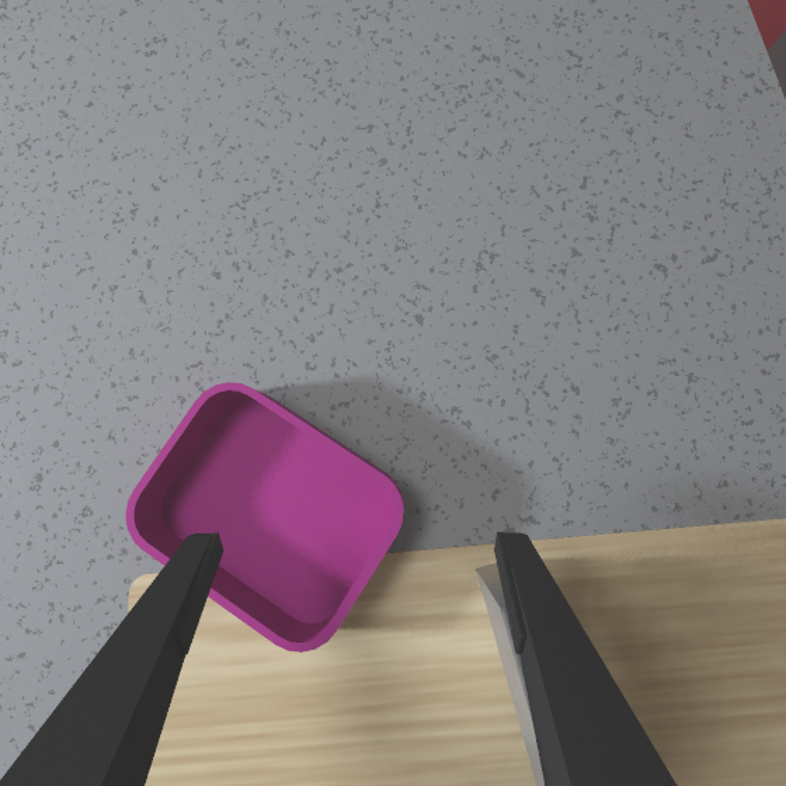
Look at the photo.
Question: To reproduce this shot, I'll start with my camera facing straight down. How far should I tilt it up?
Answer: About 8°

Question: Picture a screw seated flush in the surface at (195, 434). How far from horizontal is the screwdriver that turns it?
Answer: About 1°

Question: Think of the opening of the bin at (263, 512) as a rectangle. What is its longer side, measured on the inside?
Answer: About 89 mm

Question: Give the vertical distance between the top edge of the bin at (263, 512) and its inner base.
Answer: About 22 mm

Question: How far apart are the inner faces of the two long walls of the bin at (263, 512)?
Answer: About 68 mm

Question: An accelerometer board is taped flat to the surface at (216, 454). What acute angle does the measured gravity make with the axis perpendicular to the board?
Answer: About 0°

